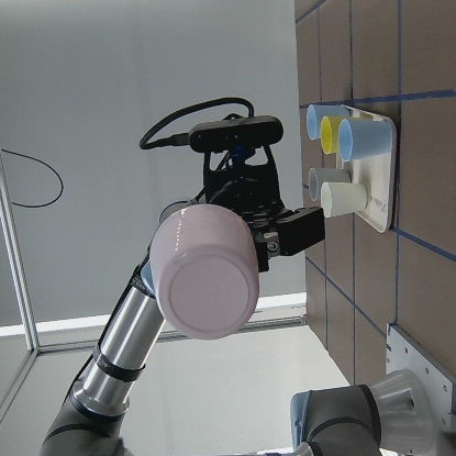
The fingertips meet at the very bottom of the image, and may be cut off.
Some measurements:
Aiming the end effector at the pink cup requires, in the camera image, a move up.
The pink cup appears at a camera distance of 32.4 cm.
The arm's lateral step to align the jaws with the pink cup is 3.7 cm to the left.
